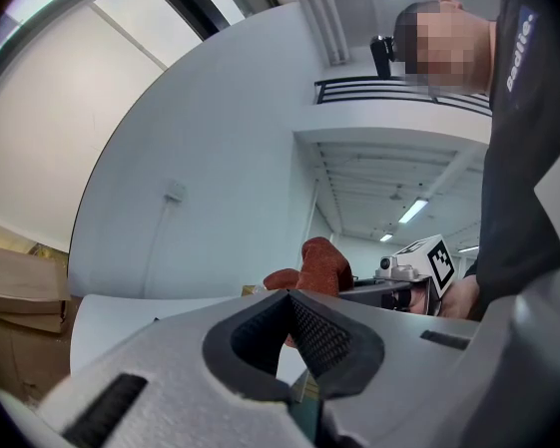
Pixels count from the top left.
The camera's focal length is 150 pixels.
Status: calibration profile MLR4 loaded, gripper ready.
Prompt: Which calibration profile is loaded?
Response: MLR4

Prompt: Distance from camera: which is greater, the spot @ <322, 265> or the spot at pixel <404, 159>?
Response: the spot at pixel <404, 159>

Prompt: I'd like to know the distance between the spot at pixel <210, 253> and the spot @ <322, 265>.
Response: 0.860m

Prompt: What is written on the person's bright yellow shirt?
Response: The shirt is dark, not yellow; it has white lettering.

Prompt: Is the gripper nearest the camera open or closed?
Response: Its jaws look closed, with the tips meeting.

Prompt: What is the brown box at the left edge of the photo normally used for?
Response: A box like that is normally used for packing, storing or shipping things.

